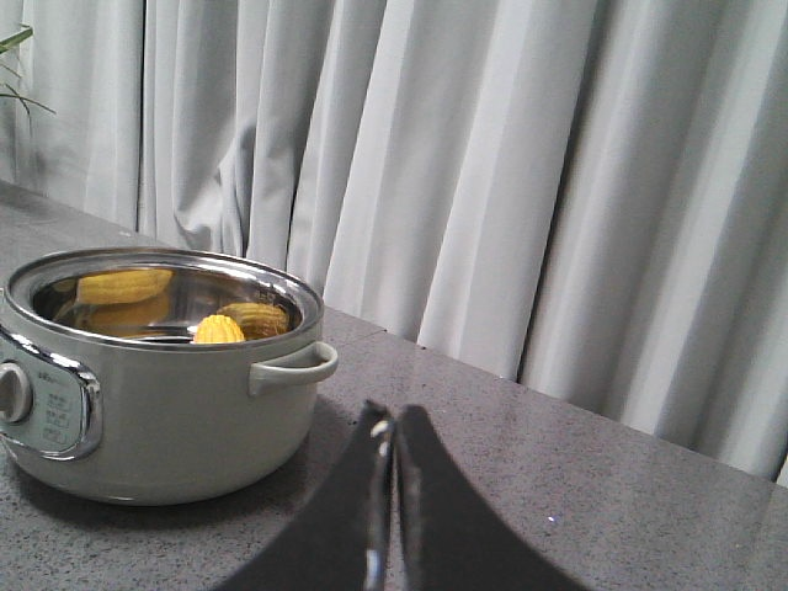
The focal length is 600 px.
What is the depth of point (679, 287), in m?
0.688
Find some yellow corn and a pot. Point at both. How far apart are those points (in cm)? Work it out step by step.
Yellow corn: at (214, 329), depth ≈ 53.5 cm
Pot: at (127, 413), depth ≈ 39.1 cm
Offset across the image ≈ 4.4 cm
Depth offset = 53.5 - 39.1 = 14.4 cm
Distance = √(offset across the image² + depth offset²) = √(4.4² + 14.4²) = 15.1 cm
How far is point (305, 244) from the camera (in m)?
0.969
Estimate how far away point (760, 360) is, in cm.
66.6
